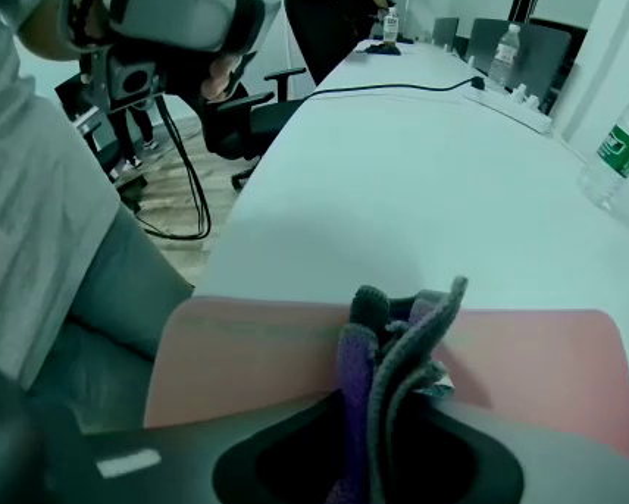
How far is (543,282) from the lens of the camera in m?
0.127

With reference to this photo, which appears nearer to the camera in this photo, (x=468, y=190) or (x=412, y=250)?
(x=412, y=250)

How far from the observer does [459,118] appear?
33.2 cm

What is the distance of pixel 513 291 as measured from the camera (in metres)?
0.129

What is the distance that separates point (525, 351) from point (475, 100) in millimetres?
587

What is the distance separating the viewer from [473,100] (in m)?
0.404

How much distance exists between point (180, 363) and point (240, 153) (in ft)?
3.925

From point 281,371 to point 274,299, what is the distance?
0.052 metres

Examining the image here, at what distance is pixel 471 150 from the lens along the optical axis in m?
0.258

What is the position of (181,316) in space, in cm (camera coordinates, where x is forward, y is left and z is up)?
(16.3, 10.5, -4.6)

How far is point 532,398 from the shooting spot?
0.261 ft

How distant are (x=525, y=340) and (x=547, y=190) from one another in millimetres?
247

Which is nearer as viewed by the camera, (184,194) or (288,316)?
(288,316)

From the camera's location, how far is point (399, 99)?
39.2cm

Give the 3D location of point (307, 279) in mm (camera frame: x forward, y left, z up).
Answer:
(167, 5, -21)

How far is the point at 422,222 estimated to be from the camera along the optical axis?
7.30 inches

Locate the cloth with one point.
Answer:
[397, 341]

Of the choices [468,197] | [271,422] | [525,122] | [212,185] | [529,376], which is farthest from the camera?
[212,185]
